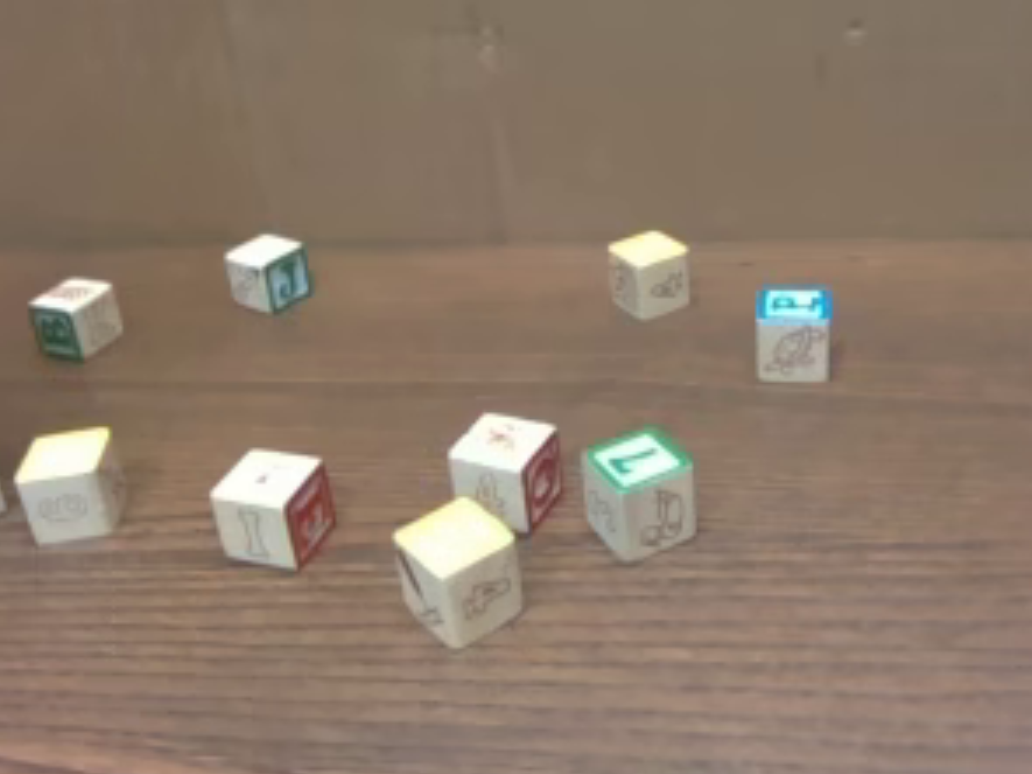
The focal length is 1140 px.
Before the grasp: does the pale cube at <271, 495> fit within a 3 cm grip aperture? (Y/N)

N

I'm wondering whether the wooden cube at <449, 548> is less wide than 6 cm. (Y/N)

Y

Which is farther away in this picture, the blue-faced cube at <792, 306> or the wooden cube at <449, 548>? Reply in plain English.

Of the two, the blue-faced cube at <792, 306> and the wooden cube at <449, 548>, the farther is the blue-faced cube.

